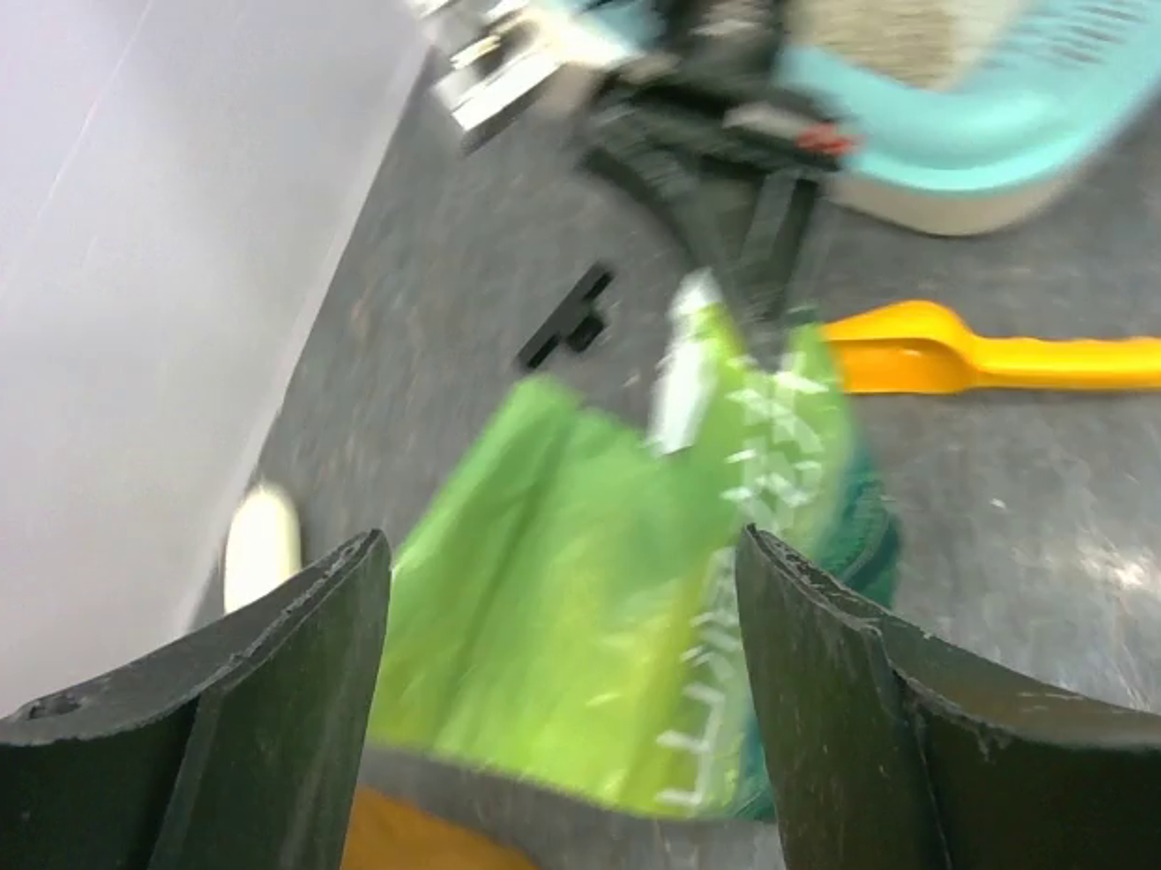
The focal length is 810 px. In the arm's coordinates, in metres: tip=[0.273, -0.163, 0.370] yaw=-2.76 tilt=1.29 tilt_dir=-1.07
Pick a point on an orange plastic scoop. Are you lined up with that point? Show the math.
Orange plastic scoop: at (908, 350)
Spot straight below the gripper: (825, 703)
Error right in the image ≈ 0.075 m
Error up in the image ≈ 0.189 m
Image right, in the arm's axes = (cos(yaw), sin(yaw)) = (cos(-2.76), sin(-2.76)) = (-0.928, -0.372)
Image up, in the arm's axes = (-sin(yaw), cos(yaw)) = (0.372, -0.928)
Move = error right × image right + error up × image up = 0.075 × (-0.928, -0.372) + 0.189 × (0.372, -0.928) = (0.001, -0.203) m
Target = tip + move = (0.273, -0.163) + (0.001, -0.203) = (0.274, -0.366) m
Length of the move = √(0.001² + (-0.203)²) = 0.203 m
Lined up (within 0.02 m)? 0.203 ≥ 0.02, so no
